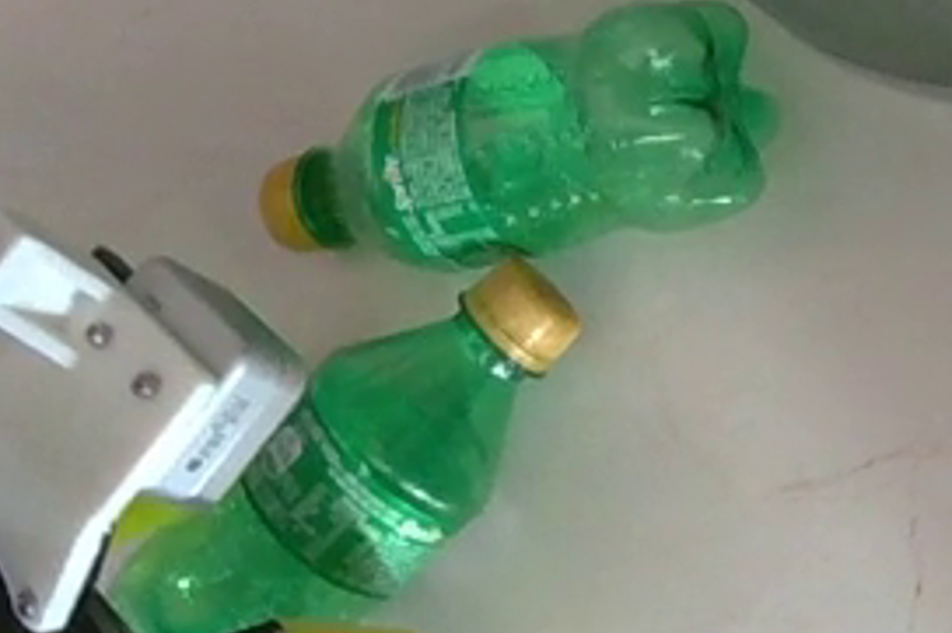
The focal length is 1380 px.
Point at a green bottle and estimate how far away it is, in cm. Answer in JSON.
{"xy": [519, 148], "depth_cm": 36.1}
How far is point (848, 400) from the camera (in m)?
0.372
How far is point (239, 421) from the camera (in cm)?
29.2
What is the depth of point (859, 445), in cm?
36.9
